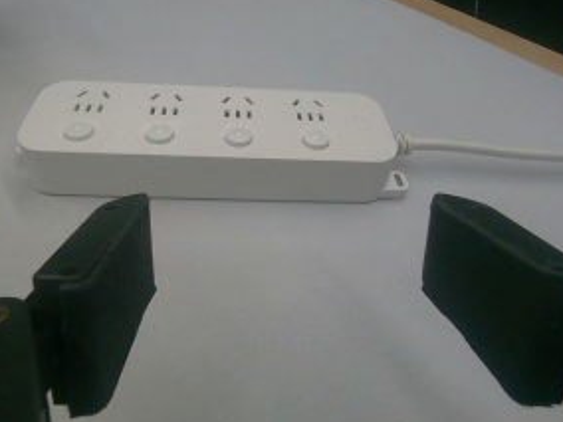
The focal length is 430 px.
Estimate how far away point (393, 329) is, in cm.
19.2
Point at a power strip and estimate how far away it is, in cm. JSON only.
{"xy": [117, 139], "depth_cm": 22.4}
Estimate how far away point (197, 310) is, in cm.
19.3
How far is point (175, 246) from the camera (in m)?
0.217
